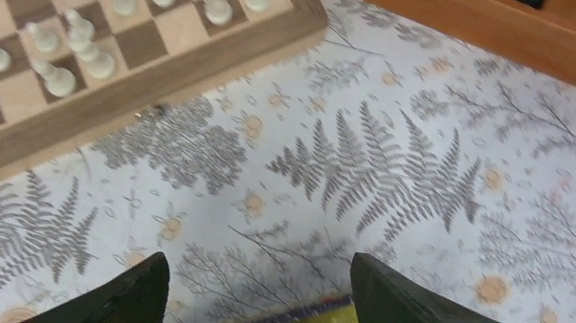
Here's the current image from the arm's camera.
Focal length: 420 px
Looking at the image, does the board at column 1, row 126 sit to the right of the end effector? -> No.
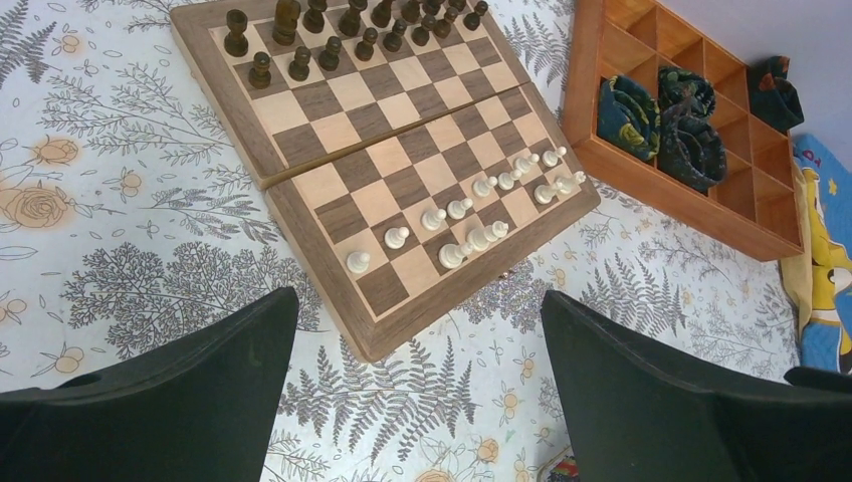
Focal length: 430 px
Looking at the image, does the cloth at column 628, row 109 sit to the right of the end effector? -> Yes.
